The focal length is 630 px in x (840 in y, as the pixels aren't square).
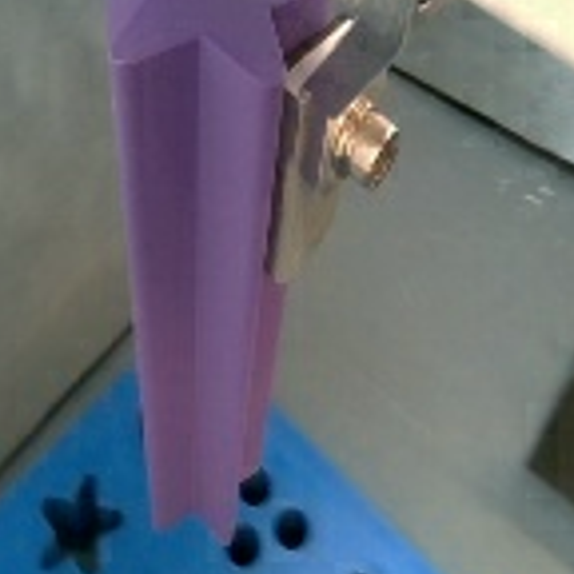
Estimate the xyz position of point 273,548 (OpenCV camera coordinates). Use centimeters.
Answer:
(-0.8, 10.1, 32.0)

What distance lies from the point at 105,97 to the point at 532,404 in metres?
0.333

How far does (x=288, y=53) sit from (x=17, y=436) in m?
0.337

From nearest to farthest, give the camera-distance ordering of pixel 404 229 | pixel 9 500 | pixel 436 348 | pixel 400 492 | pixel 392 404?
pixel 9 500 < pixel 400 492 < pixel 392 404 < pixel 436 348 < pixel 404 229

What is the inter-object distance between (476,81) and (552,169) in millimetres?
89

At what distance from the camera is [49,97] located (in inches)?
16.04

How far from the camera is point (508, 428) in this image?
0.430 m

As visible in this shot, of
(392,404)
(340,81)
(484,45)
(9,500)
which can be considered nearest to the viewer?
(340,81)

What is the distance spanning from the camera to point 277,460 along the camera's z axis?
0.346 m

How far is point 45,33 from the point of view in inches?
16.06

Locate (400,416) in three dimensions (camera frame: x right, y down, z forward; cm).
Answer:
(7.4, 6.5, 42.8)

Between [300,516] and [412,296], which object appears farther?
[412,296]

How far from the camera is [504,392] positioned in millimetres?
445

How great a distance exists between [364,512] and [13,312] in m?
0.235

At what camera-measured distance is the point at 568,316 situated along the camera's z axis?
0.484m

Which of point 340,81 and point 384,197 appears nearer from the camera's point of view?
point 340,81

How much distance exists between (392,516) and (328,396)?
0.073 meters

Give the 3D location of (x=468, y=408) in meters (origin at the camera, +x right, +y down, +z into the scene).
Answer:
(0.119, 0.061, 0.435)

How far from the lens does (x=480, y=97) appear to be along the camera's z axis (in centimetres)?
59.6

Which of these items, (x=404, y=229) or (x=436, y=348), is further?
(x=404, y=229)

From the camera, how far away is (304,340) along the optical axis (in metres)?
0.454

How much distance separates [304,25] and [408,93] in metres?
0.519

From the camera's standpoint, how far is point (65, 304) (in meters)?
0.409
